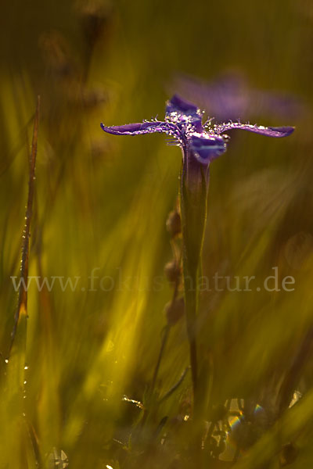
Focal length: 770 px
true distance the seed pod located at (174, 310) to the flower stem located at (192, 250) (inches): 1.0
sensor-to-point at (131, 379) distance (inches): 7.6
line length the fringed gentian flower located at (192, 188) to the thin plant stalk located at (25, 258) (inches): 1.6
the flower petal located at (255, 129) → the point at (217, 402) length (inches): 2.4
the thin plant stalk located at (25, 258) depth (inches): 6.8
